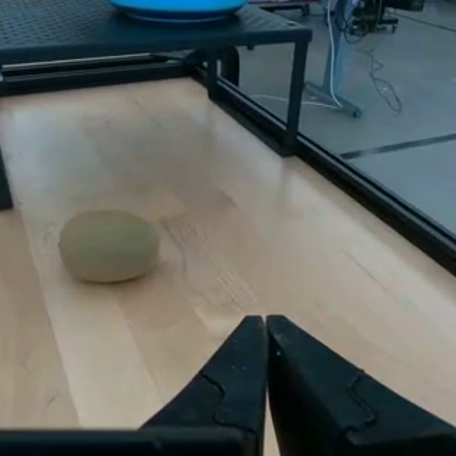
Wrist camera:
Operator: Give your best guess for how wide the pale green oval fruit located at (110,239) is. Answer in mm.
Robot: 70
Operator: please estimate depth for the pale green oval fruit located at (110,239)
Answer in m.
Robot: 0.327
